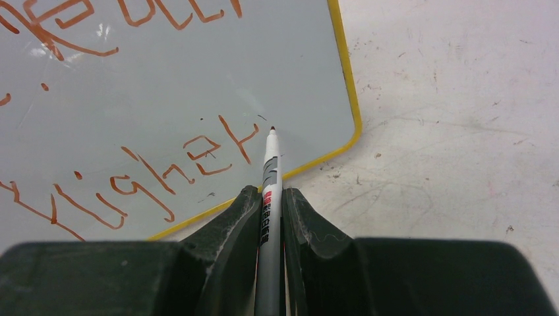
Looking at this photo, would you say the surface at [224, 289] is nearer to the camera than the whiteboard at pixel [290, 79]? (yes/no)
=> Yes
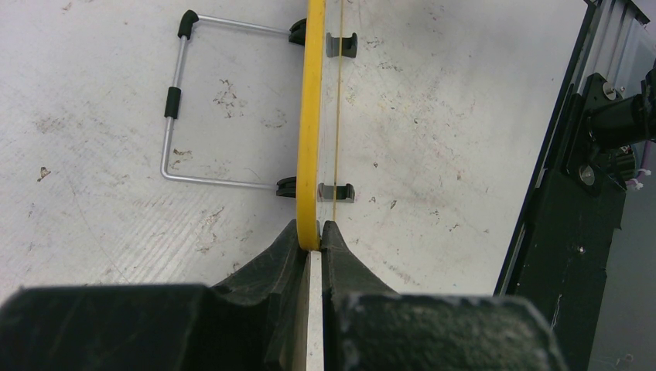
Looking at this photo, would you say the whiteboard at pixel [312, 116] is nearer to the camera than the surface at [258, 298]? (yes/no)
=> No
